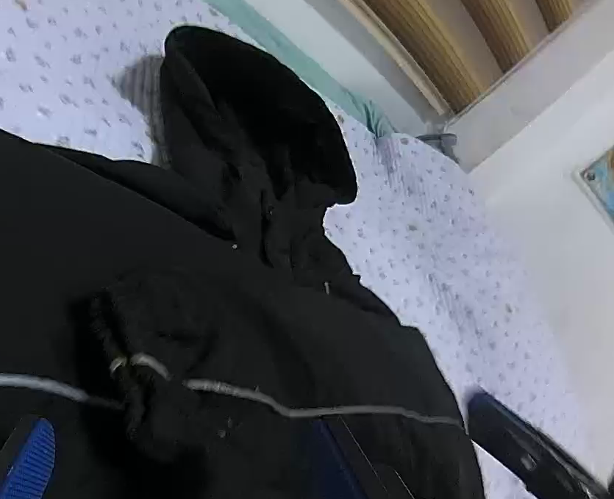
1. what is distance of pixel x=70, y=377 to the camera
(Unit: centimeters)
15.8 cm
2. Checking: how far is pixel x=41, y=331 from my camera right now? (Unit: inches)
6.3 in
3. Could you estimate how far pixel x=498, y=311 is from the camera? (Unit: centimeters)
82.6 cm
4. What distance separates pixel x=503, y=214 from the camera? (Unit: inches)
48.5 in
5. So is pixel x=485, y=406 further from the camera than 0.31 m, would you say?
no
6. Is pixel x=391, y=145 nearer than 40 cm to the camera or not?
no
